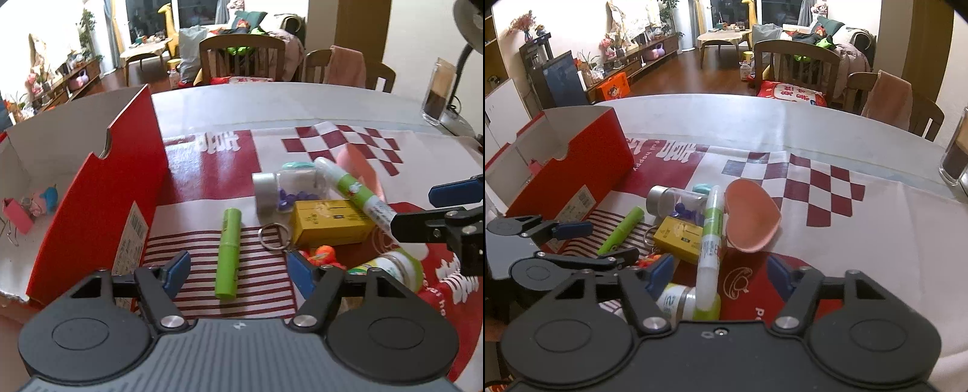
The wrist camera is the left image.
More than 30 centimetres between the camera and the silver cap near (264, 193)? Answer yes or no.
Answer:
no
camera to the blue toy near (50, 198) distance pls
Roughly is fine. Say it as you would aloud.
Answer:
twenty-one centimetres
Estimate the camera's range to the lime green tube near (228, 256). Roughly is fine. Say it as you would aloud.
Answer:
seventeen centimetres
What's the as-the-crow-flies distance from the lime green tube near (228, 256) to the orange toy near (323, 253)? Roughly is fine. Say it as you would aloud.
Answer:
seven centimetres
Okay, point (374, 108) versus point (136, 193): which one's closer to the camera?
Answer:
point (136, 193)
